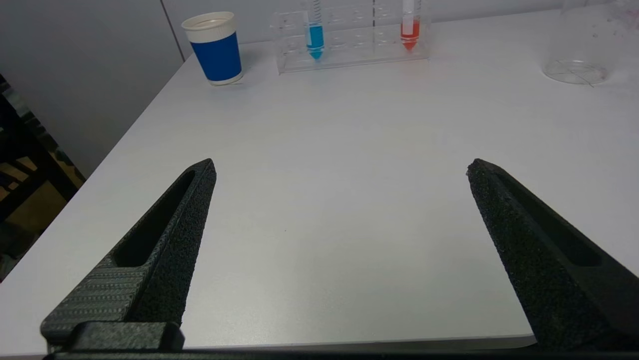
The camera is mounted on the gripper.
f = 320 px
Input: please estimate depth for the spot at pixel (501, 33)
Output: Approximately 21.5 inches.
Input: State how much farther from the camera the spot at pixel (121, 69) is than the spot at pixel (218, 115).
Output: The spot at pixel (121, 69) sits 11.0 inches further back.
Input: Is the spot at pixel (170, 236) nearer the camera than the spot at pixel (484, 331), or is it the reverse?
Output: The nearer one is the spot at pixel (170, 236).
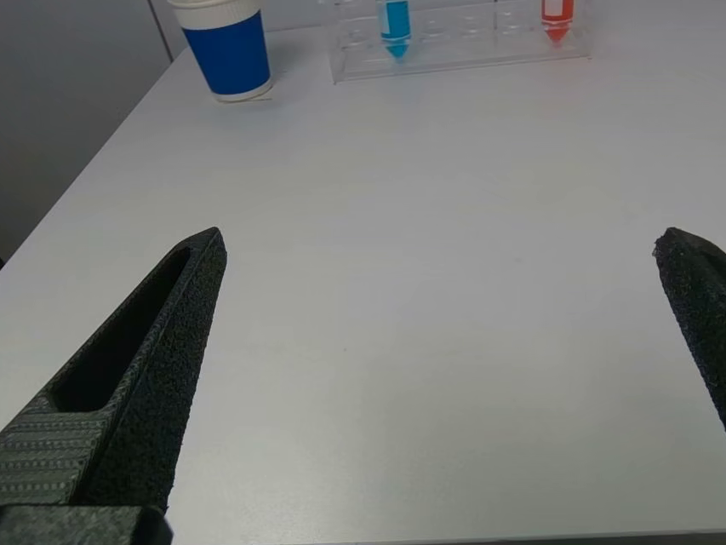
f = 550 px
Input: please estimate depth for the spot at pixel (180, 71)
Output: Approximately 24.1 inches.
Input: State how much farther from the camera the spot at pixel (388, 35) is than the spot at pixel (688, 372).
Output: The spot at pixel (388, 35) sits 10.4 inches further back.
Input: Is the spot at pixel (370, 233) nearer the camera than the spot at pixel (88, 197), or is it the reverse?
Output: The nearer one is the spot at pixel (370, 233).
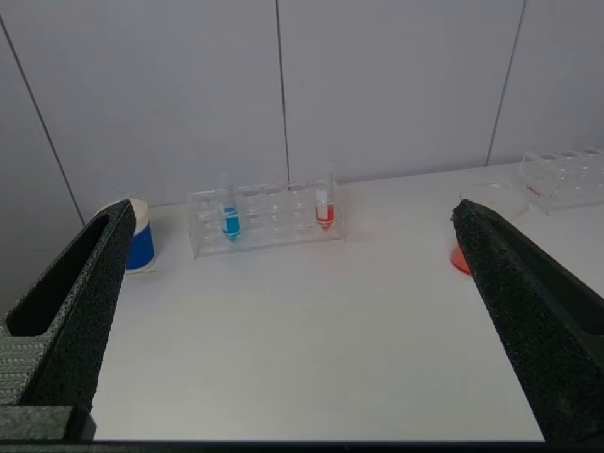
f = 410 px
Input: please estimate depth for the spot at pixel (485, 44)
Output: Approximately 27.4 inches.
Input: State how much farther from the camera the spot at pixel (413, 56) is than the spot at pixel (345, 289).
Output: The spot at pixel (413, 56) sits 5.4 inches further back.
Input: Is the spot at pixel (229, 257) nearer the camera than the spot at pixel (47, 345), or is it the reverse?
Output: The nearer one is the spot at pixel (47, 345).
